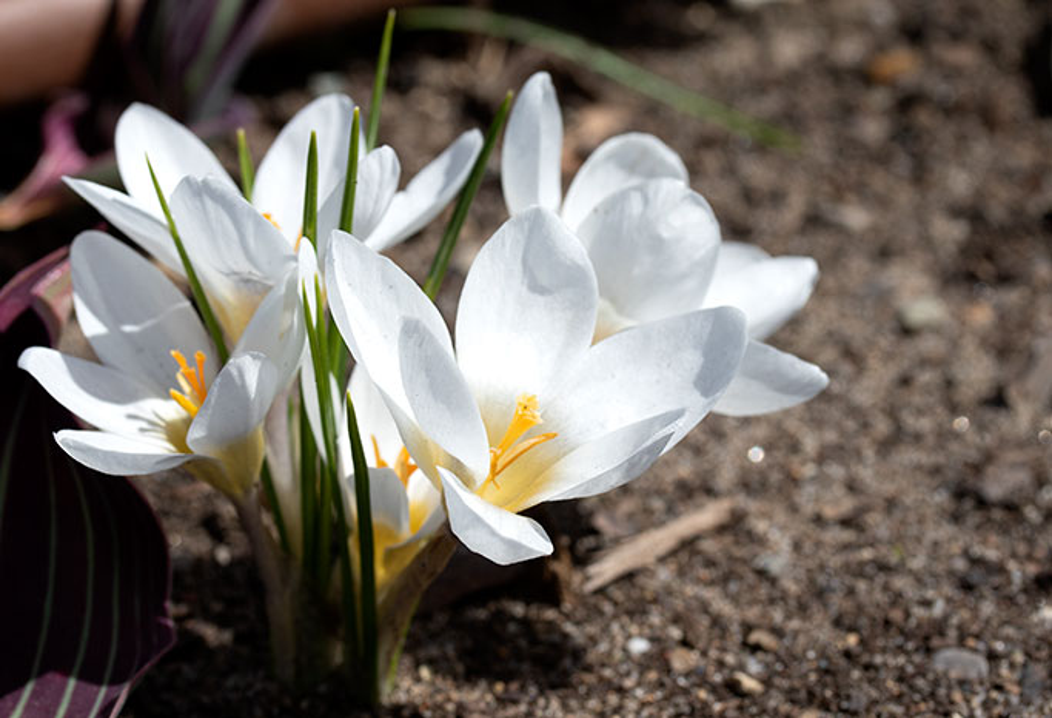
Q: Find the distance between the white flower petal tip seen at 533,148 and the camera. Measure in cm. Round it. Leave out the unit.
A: 28
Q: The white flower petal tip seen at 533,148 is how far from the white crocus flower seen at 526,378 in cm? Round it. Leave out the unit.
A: 4
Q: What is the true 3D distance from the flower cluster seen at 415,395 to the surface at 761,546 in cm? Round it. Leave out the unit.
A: 13
